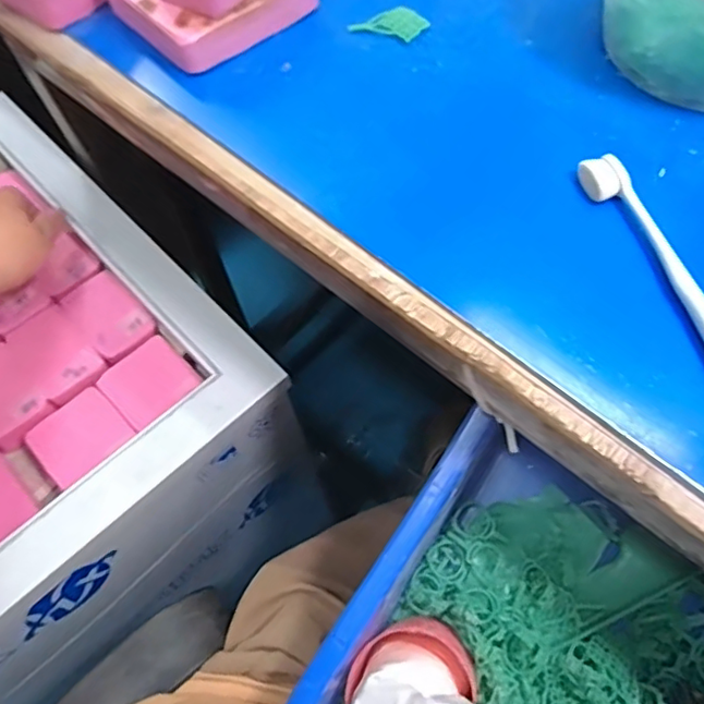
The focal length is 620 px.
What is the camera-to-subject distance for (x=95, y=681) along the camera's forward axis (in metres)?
0.376

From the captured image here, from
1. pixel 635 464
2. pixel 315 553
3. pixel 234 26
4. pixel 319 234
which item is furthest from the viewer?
pixel 315 553

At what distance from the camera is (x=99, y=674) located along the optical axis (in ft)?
1.241

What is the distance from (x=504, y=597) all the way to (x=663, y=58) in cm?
30.6

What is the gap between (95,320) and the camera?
0.488 metres

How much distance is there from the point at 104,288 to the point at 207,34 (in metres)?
0.232

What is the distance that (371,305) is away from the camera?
32.3 cm

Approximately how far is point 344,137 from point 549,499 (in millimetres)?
242

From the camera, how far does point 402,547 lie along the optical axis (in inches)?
12.49

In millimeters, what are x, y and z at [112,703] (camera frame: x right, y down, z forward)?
(-134, 199, 369)

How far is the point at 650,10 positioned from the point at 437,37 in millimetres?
121

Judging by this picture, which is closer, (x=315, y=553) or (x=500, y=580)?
(x=500, y=580)

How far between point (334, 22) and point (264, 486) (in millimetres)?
382

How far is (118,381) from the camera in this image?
1.558 feet

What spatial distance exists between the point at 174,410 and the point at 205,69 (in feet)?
0.718

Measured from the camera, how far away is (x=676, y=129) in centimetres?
32.4

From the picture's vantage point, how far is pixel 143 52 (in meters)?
0.382

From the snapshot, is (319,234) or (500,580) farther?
(500,580)

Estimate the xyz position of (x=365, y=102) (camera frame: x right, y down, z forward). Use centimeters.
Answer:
(0.8, -14.0, 34.2)

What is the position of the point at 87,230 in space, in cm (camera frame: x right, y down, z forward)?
(-21.5, -10.1, 52.3)

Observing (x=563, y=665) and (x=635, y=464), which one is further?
(x=563, y=665)

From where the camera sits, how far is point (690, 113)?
1.075 feet

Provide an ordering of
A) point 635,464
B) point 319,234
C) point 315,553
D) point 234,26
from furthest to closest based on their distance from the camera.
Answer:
point 315,553, point 234,26, point 319,234, point 635,464
